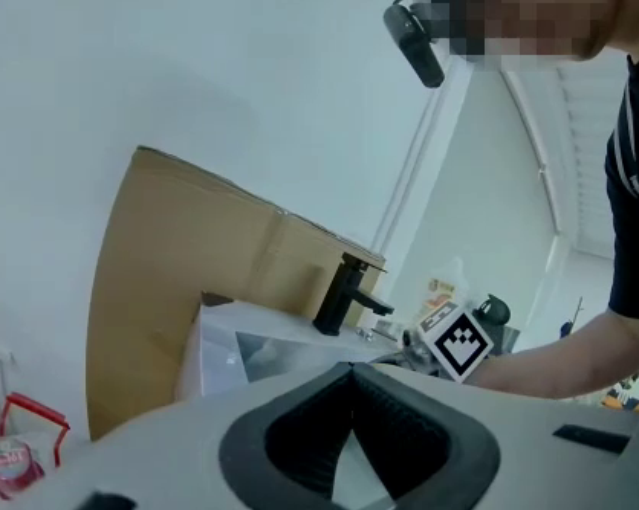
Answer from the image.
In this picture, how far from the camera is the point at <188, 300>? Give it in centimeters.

approximately 42.4 cm

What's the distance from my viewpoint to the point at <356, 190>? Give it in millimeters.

approximately 561 mm

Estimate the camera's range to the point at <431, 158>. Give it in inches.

approximately 24.5 in

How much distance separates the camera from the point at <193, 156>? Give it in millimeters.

approximately 387 mm

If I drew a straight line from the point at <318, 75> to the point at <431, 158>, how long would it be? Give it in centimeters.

approximately 40.9 cm

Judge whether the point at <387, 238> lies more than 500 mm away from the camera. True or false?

true

